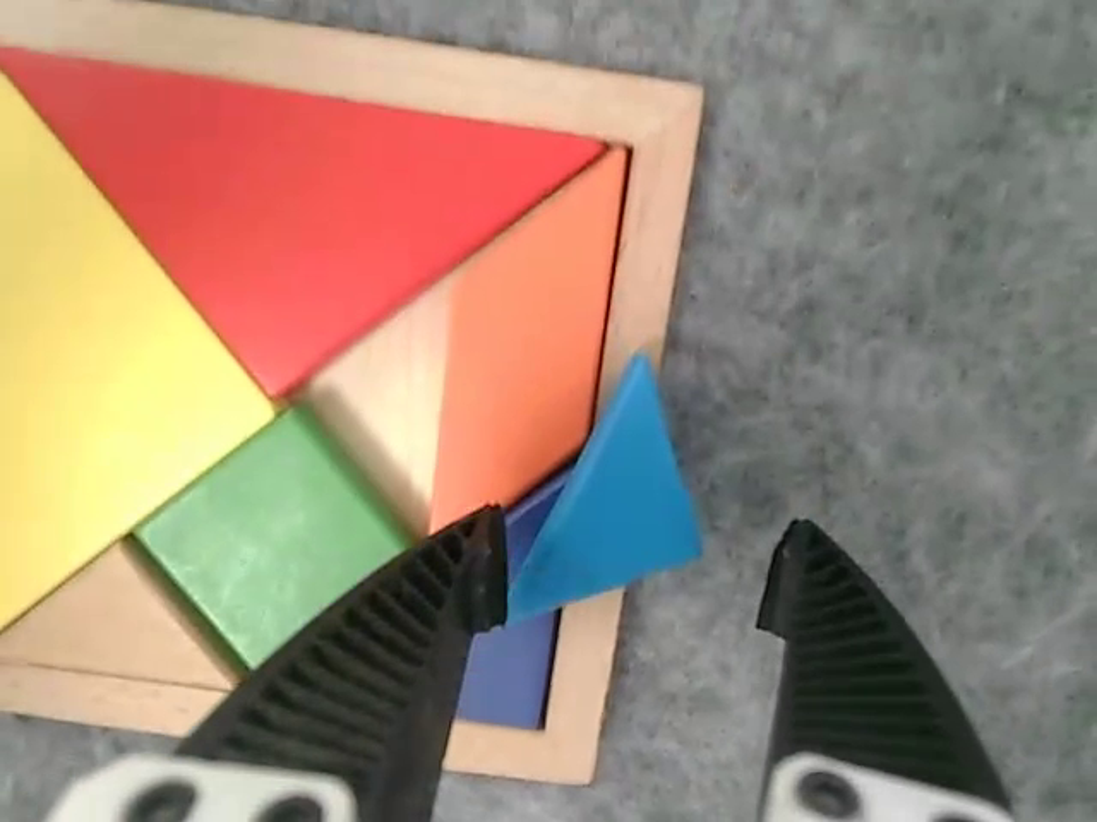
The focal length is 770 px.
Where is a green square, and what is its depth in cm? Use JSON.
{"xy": [283, 526], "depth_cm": 13.2}
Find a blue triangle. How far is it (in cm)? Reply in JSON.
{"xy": [619, 526], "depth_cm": 12.1}
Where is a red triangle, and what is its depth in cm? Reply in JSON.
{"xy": [299, 213], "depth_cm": 12.5}
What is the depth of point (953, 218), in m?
0.134
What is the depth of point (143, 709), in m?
0.138
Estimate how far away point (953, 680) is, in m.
0.144
